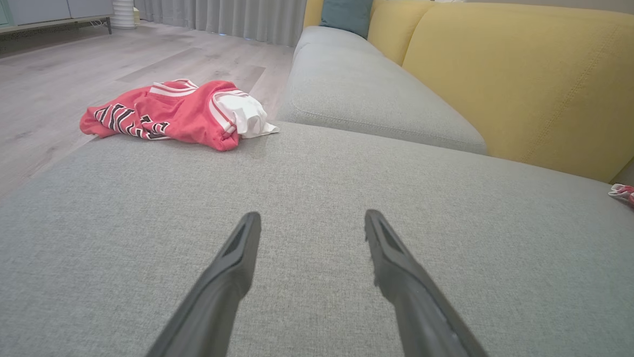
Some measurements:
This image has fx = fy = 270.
Please report the distance between the lens and the point at x=339, y=220. In centimeters, please. A rough figure will do.
26

how about the point at x=255, y=337, is it farther than 30 centimeters from the camera
no

Please tell me the depth of the point at x=237, y=69 as seen from the camera. In centimeters, please. A rough figure will do.
211

Looking at this photo, is the point at x=219, y=30 or the point at x=378, y=86 farther from where the picture was taken?
point at x=219, y=30

Where along the depth axis is the point at x=72, y=204, counting from the camera? In centimeters, please. A rough figure will do.
23

How far are the point at x=237, y=69 and the point at x=219, y=30 from each other? In centimeters, please. A rough figure will do.
171

Does the point at x=223, y=68 lie beyond 85 centimeters of the camera?
yes

